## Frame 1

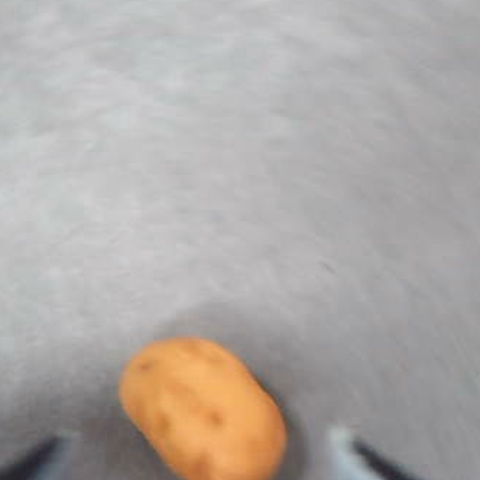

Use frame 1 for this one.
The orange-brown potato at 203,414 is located 16.5 cm from the end effector's fingertips.
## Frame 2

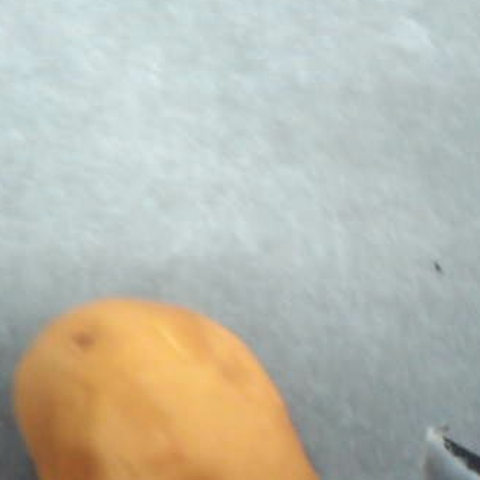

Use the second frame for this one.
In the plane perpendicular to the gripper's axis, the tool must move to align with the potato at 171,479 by 0.8 cm to the left and 0.3 cm down.
